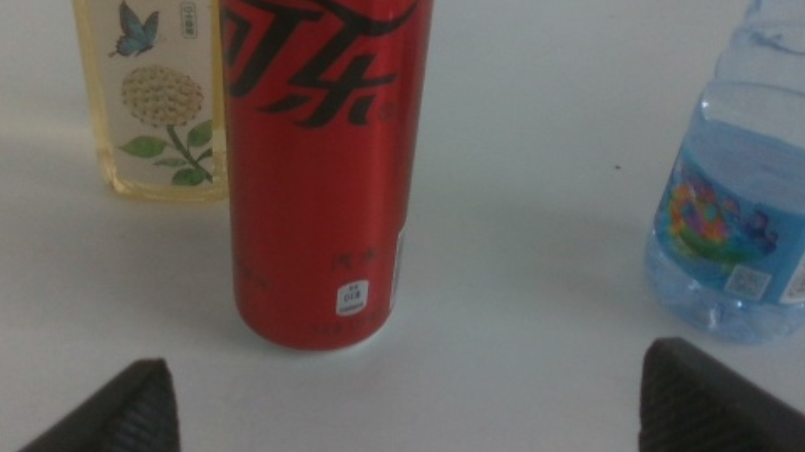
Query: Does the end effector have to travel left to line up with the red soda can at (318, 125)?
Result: Yes
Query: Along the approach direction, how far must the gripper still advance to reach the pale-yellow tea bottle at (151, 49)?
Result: 16.7 centimetres
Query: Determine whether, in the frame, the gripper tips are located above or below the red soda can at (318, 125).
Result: Below
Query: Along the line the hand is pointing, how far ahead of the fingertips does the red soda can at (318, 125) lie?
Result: 9.0 centimetres
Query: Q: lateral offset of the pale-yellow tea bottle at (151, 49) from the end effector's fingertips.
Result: 8.6 centimetres to the left
